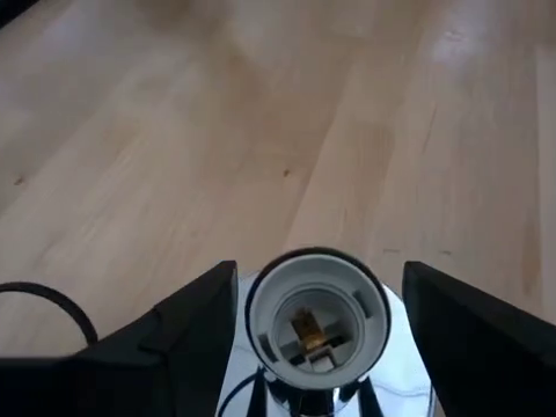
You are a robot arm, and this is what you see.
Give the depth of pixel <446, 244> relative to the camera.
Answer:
204mm
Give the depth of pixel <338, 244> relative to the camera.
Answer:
210mm
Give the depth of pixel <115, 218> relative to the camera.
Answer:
230mm
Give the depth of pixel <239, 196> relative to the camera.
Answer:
234mm
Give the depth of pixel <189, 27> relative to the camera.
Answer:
346mm
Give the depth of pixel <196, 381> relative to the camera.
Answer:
73mm
